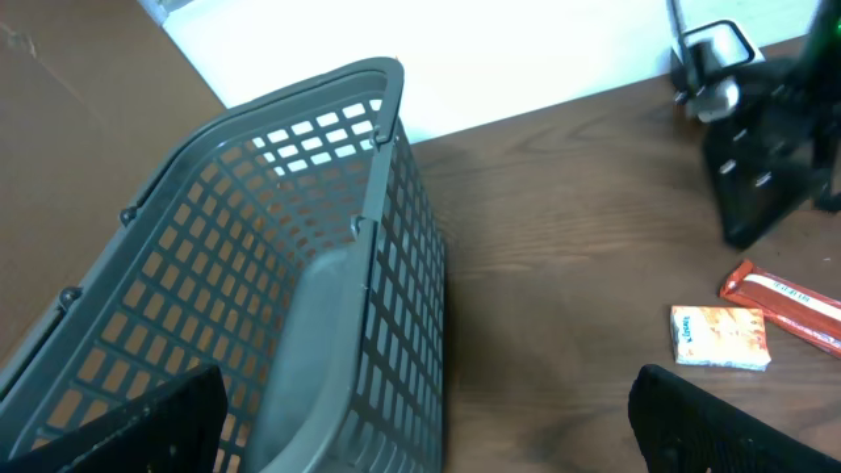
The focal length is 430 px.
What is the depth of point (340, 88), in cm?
46.2
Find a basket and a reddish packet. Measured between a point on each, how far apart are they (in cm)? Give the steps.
Basket: pixel (267, 271), depth ≈ 58.3 cm
Reddish packet: pixel (798, 309), depth ≈ 38.3 cm
Difference in the image plane ≈ 55.4 cm
Depth difference = 58.3 - 38.3 = 20.0 cm
Distance = √(difference in the image plane² + depth difference²) = √(55.4² + 20.0²) = 58.9 cm
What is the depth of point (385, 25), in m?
0.675
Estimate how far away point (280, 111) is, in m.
0.484
